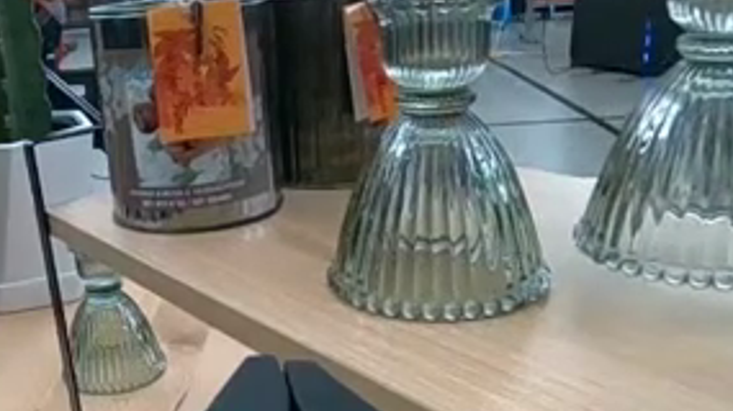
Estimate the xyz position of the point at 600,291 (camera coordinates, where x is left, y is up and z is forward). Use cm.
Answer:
(-7.0, -2.7, 27.2)

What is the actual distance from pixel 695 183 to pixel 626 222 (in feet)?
0.068

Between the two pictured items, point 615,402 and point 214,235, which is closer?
point 615,402

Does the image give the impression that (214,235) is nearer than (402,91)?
No

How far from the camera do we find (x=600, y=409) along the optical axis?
20.2 cm

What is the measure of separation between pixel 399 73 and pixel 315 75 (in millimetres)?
114

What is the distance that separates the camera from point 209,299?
273 millimetres

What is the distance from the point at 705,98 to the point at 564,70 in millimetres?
5830

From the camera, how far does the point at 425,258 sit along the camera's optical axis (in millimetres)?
254

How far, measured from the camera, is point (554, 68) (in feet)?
19.778

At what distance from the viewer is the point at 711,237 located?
0.792 feet

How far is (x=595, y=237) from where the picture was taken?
264 millimetres

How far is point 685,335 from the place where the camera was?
240 millimetres

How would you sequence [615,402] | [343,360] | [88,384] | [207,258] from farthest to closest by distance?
[88,384]
[207,258]
[343,360]
[615,402]

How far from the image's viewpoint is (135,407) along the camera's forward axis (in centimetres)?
48.7

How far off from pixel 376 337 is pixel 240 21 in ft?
0.456

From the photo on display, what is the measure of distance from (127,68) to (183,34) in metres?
0.028

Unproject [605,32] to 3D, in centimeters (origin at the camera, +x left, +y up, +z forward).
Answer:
(-144.8, 107.3, 564.6)

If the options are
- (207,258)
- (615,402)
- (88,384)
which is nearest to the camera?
(615,402)

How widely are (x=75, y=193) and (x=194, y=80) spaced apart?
361 mm

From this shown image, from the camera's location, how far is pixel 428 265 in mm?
253

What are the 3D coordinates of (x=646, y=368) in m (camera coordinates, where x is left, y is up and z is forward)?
(-0.069, -0.041, 0.222)

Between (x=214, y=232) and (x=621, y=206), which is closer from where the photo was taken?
(x=621, y=206)
